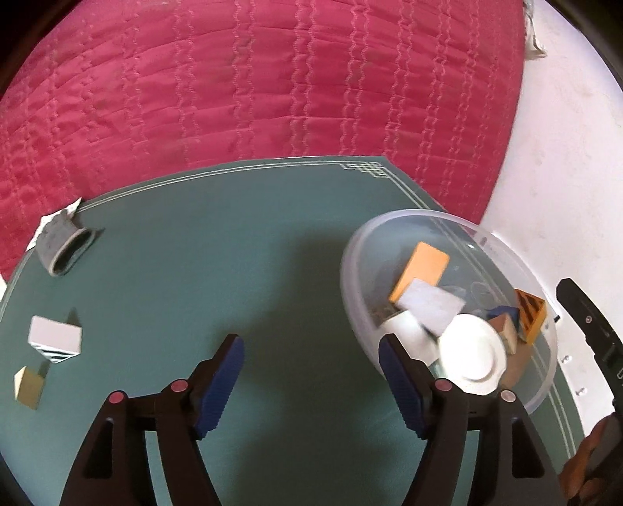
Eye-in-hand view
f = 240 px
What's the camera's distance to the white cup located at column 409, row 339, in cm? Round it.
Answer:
14
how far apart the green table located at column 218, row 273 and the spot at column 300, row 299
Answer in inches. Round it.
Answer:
3
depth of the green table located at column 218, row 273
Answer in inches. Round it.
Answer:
8
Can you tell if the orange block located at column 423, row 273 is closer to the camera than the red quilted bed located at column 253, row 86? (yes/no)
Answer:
Yes
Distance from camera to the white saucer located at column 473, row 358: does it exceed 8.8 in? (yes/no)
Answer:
No
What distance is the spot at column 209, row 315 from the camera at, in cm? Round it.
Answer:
18
